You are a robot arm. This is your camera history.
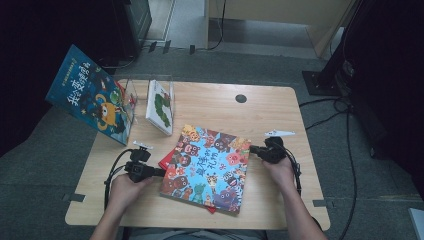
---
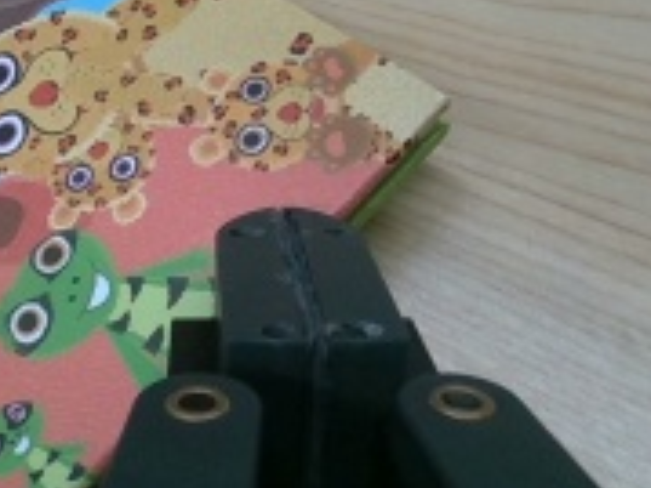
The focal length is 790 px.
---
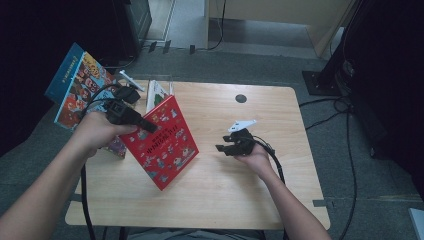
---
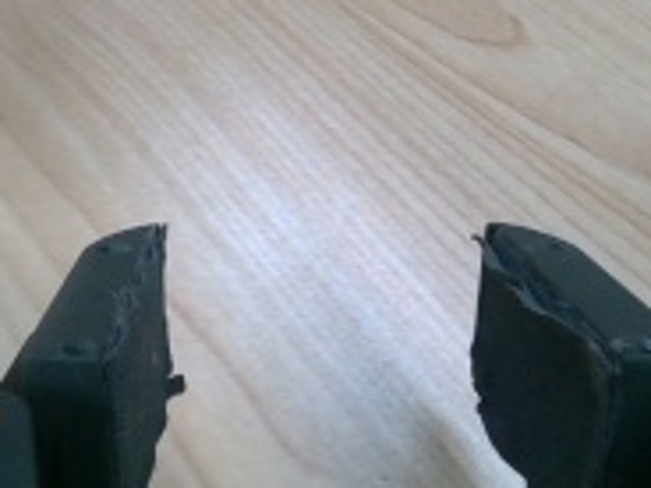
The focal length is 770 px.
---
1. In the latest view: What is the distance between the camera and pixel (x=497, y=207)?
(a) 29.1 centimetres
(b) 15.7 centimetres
b
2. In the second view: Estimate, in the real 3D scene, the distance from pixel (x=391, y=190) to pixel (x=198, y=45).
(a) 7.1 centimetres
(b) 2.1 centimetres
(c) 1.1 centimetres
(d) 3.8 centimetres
d
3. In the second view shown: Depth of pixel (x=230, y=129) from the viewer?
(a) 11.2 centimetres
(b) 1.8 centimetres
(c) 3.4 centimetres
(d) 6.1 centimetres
a
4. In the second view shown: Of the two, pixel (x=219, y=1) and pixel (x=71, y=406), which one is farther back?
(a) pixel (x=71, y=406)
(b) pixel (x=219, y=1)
b
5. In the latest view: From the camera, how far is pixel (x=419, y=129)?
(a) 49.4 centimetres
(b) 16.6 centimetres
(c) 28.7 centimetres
b
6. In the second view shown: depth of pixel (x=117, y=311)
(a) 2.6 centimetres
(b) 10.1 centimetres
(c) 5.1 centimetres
b
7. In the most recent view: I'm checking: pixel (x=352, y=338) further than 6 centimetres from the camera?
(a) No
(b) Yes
b
